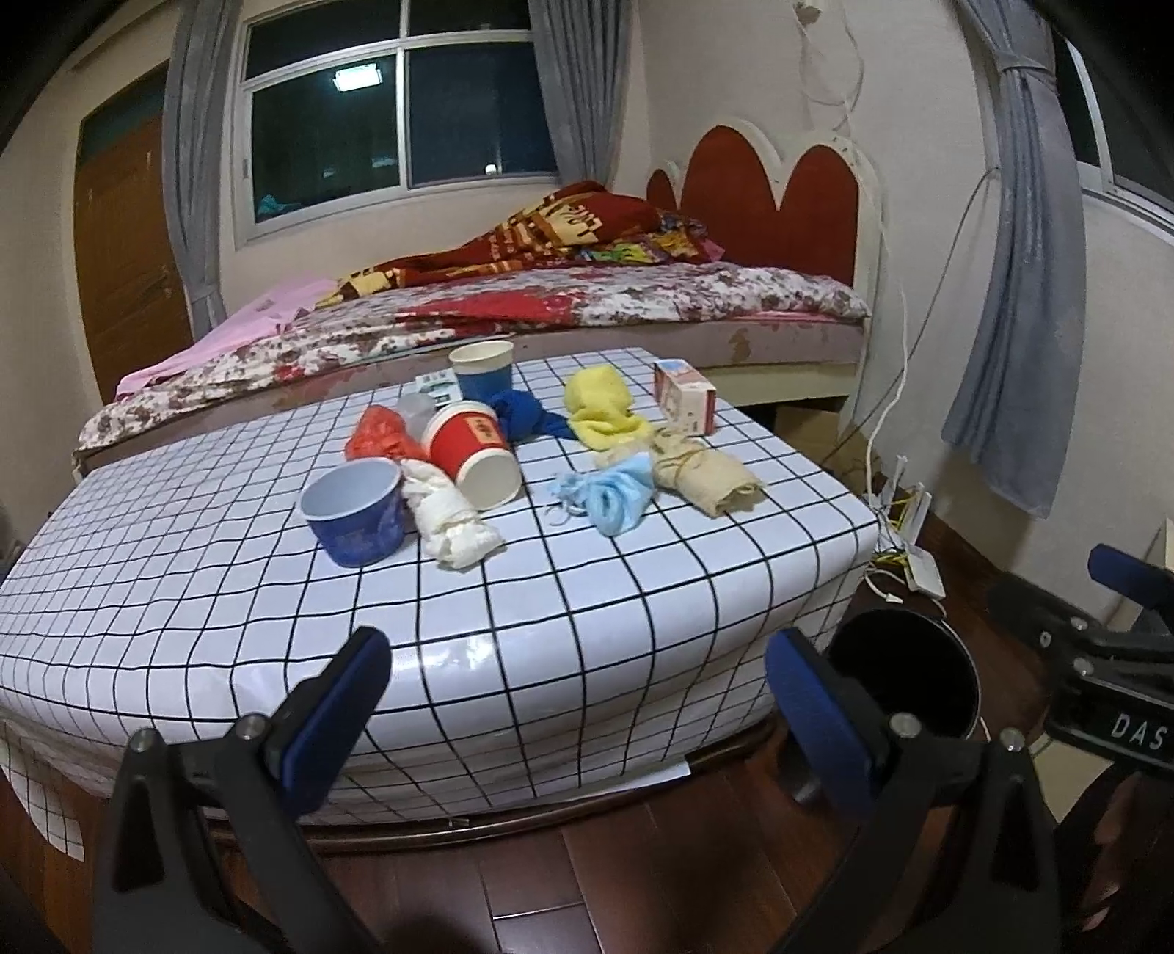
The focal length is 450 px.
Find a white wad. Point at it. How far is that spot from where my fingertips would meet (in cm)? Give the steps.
Where the fingertips would meet: at (573, 616), depth ≈ 13.1 cm
White wad: at (452, 514), depth ≈ 29.9 cm
Forward = object depth − fingertip depth = 29.9 − 13.1 = 16.8 cm
Right of the fingertips ≈ -8.3 cm
Down from the fingertips ≈ -2.4 cm
Total distance = √(forward² + right² + down²) = √(16.8² + (-8.3)² + (-2.4)²) = 18.9 cm
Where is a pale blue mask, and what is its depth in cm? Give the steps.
Pixel: (613, 496)
Edges: (567, 512), (654, 487)
Apparent size = √((654 − 567)² + (512 − 487)²) = 91 px
True size ≈ 6.8 cm
Distance = focal length × true size / apparent size = 450 × 6.8 / 91 = 33.6 cm
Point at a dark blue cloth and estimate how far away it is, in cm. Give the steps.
Pixel: (522, 419)
Edges: (528, 391), (534, 439)
Apparent size = √((534 − 528)² + (439 − 391)²) = 48 px
True size ≈ 4.8 cm
Distance = focal length × true size / apparent size = 450 × 4.8 / 48 = 45.0 cm
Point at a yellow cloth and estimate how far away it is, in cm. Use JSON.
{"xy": [602, 408], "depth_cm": 41.6}
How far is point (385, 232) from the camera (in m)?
1.69
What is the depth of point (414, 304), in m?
0.85
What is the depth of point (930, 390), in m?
0.81
